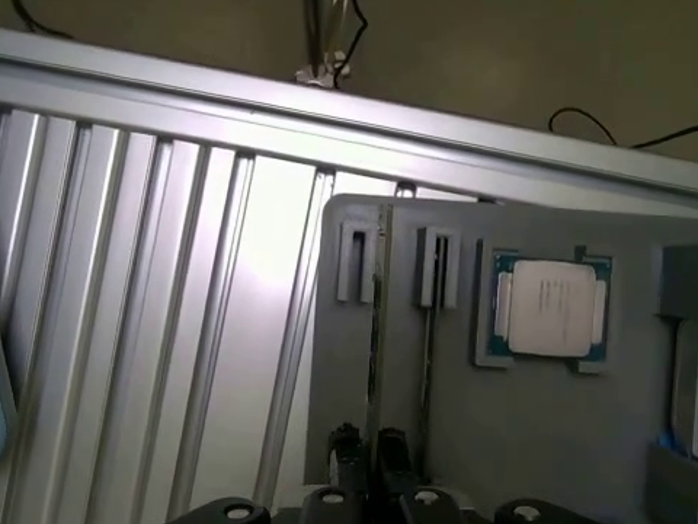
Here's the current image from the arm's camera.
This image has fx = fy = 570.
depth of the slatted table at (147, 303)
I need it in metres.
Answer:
about 0.267 m
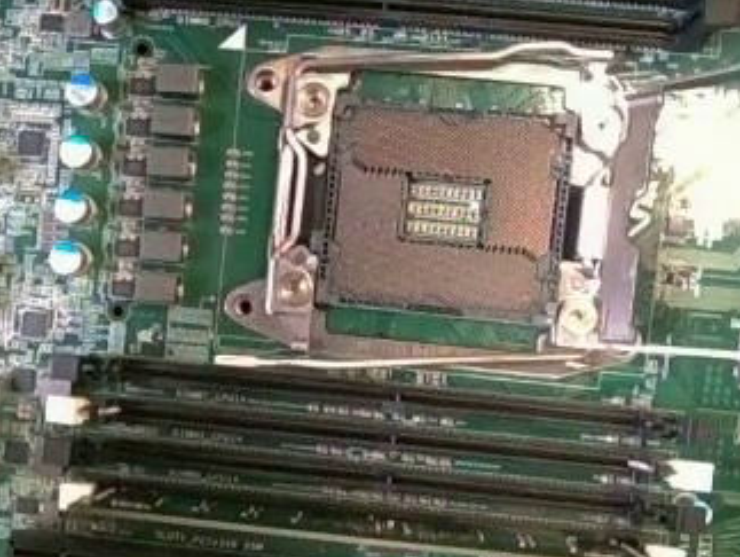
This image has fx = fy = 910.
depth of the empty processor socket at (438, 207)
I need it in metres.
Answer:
about 0.230 m
